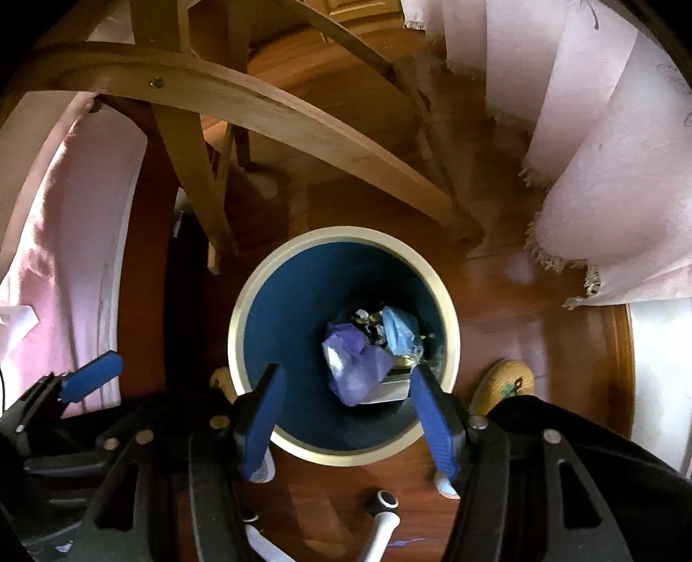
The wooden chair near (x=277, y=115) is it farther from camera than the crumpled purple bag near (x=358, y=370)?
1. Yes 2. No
2.
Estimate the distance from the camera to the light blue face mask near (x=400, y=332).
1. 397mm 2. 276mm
1.
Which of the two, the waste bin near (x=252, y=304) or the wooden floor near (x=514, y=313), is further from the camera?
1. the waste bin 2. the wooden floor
2.
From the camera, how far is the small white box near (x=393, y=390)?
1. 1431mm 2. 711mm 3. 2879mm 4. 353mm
4.
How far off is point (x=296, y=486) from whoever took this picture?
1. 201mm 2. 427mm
2.
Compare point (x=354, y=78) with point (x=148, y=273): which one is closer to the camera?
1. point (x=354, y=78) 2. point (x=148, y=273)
2.
